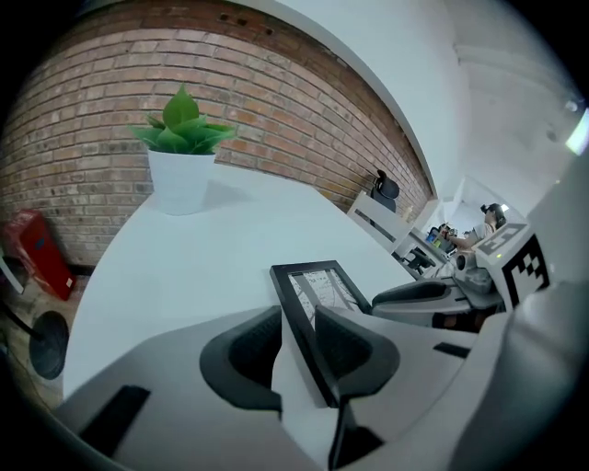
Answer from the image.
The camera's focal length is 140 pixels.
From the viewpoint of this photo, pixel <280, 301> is 14.6 cm away.
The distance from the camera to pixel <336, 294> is 16.6 cm.
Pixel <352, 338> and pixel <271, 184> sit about 52.3 cm from each other.
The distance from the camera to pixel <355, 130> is 65.6 cm.
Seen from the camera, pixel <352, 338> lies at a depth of 6.5 cm.
